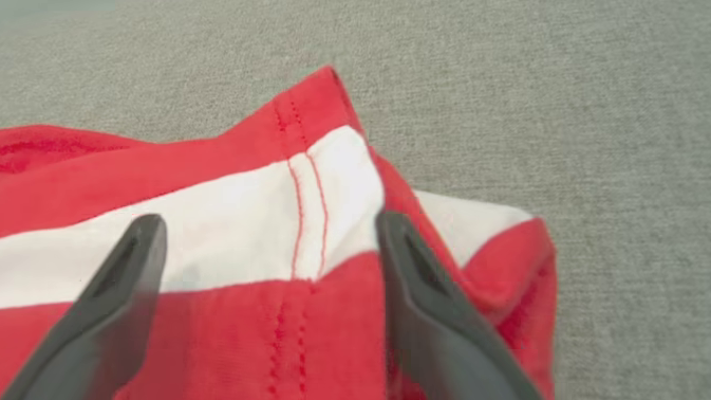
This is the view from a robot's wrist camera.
[request] Which object has the greater depth, the point at x=373, y=87 or the point at x=432, y=4?
A. the point at x=373, y=87 B. the point at x=432, y=4
[reply] B. the point at x=432, y=4
[request] The point at x=198, y=47 is how far from the camera?
A. 16 in B. 10 in
[reply] B. 10 in
[request] If I'm looking through this camera, how far away is the point at x=197, y=55?
A. 9 in B. 18 in
[reply] A. 9 in
